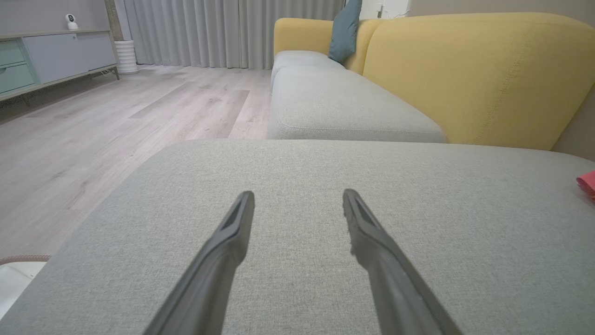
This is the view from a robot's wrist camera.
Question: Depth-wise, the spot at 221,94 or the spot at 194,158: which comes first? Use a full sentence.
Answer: In the depth comparison of the spot at 221,94 and the spot at 194,158, the closer one is the spot at 194,158.

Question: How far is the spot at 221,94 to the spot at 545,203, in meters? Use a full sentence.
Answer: The distance from the spot at 221,94 to the spot at 545,203 is 2.288 metres.

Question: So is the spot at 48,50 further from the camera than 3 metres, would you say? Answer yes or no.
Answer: no

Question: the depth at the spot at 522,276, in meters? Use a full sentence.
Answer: From the look of it, the spot at 522,276 is 0.227 metres from the camera.

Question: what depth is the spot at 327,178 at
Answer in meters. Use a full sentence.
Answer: Measured from the camera, the spot at 327,178 is 0.351 metres away.

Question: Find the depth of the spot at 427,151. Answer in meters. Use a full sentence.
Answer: Measured from the camera, the spot at 427,151 is 0.456 metres away.

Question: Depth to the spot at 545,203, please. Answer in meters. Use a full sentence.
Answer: The estimated depth of the spot at 545,203 from the camera is 0.323 metres.

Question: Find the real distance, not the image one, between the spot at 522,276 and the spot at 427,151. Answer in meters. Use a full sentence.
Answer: The real-world distance between the spot at 522,276 and the spot at 427,151 is approximately 0.279 metres.

